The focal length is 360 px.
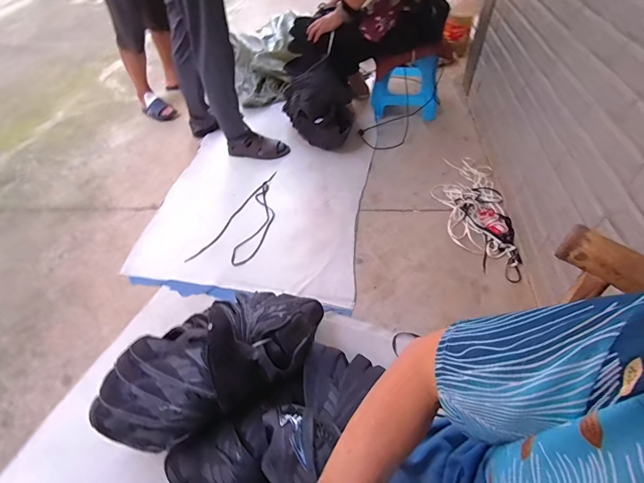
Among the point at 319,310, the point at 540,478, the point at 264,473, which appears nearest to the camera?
the point at 540,478

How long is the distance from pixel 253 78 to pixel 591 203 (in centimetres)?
184.5

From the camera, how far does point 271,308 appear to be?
0.863m

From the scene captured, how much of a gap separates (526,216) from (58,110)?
2.587m

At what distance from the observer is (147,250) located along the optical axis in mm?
1261

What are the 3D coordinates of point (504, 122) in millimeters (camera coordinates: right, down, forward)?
(702, -460, 1379)

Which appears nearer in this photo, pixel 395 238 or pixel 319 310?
pixel 319 310

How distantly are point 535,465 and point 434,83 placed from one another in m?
1.711

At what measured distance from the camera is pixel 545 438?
0.733ft

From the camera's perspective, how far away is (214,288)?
110.9 centimetres

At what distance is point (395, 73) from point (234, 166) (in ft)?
2.802

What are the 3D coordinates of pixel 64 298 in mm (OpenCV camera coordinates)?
(-815, 179, 1136)

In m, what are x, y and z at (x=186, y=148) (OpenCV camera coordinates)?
(-0.624, -0.429, 1.656)

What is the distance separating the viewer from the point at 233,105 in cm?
145.1

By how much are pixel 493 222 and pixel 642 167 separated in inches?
21.89

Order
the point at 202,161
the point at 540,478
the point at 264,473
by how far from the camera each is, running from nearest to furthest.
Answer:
the point at 540,478 → the point at 264,473 → the point at 202,161

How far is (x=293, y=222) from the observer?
129.6 cm

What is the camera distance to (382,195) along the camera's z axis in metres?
1.405

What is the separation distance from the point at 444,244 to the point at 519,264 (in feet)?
0.755

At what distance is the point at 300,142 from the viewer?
5.477ft

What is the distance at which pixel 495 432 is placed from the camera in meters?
0.270

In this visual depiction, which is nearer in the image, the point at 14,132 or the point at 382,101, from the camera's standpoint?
the point at 382,101

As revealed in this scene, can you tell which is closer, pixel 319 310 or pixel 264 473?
pixel 264 473
